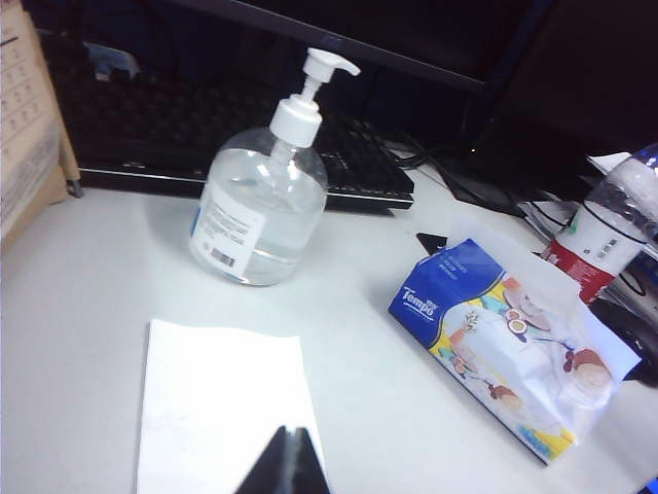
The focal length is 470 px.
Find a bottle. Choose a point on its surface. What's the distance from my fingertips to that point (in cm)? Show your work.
Where the fingertips would meet: pixel (292, 435), depth ~ 9.5 cm
Bottle: pixel (258, 211), depth ~ 30.3 cm
Ahead = object depth - fingertip depth = 30.3 - 9.5 = 20.8 cm
Right of the fingertips ~ -4.2 cm
Down from the fingertips ~ -6.2 cm
Total distance = sqrt(ahead**2 + right**2 + down**2) = sqrt(20.8**2 + (-4.2)**2 + (-6.2)**2) = 22.1 cm
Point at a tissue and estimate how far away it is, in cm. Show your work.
Location: (221, 402)
Edge pixels: (142, 406), (314, 418)
Size in the image = sqrt((314 - 142)**2 + (418 - 406)**2) = 172 px
Real size ~ 9.5 cm
Distance = focal length * real size / size in the image = 470 * 9.5 / 172 = 26.0 cm
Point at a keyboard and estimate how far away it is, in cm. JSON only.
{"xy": [207, 124], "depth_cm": 43.0}
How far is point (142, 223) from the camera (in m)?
0.350
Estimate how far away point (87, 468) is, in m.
0.207
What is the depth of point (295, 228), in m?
0.324
